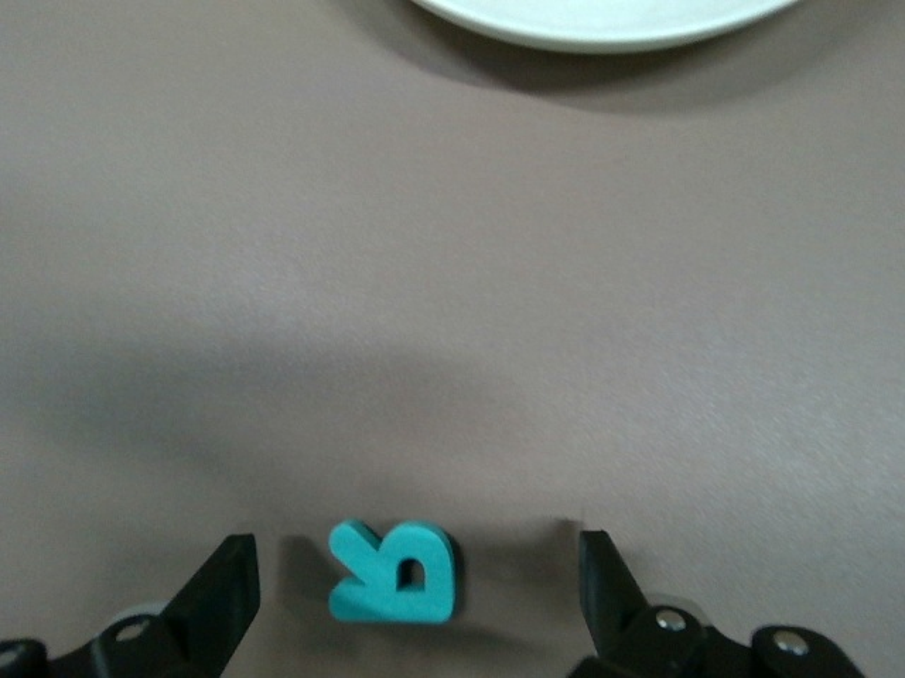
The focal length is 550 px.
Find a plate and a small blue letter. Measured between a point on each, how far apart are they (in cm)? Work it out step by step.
Plate: pixel (591, 27), depth ≈ 15.0 cm
Small blue letter: pixel (378, 593), depth ≈ 15.0 cm
Gap in the image plane ≈ 16.7 cm
Depth gap = 15.0 - 15.0 = 0.0 cm
Straight-line distance = √(gap in the image plane² + depth gap²) = √(16.7² + 0.0²) = 16.7 cm
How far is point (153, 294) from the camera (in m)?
0.173
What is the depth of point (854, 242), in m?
0.158
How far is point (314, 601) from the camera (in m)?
0.158
